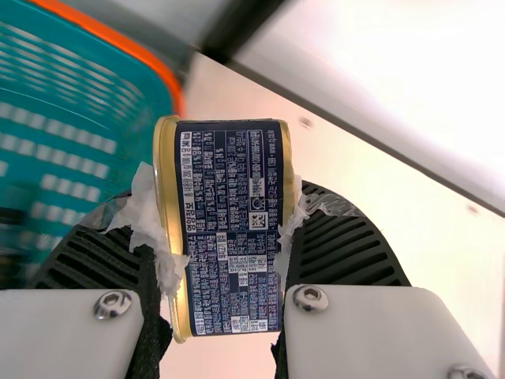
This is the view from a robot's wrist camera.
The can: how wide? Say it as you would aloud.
Four centimetres

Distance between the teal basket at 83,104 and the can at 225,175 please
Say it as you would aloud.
Thirty-one centimetres

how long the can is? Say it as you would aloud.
Eight centimetres

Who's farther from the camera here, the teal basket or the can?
The teal basket

